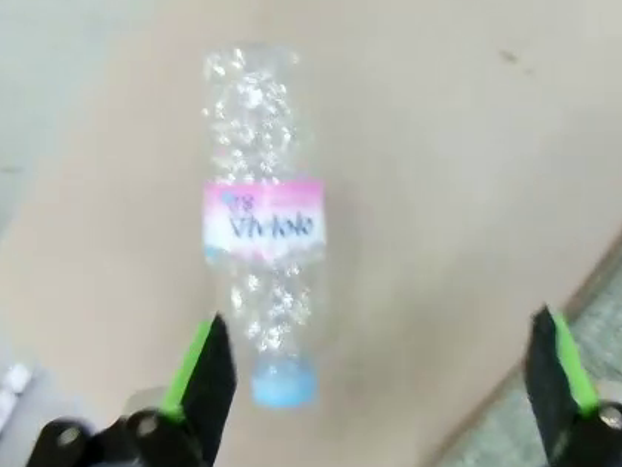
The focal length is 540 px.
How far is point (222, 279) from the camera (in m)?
0.24
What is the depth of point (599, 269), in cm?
26.8
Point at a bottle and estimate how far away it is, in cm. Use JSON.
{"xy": [262, 212], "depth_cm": 22.7}
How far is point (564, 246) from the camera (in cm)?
26.9
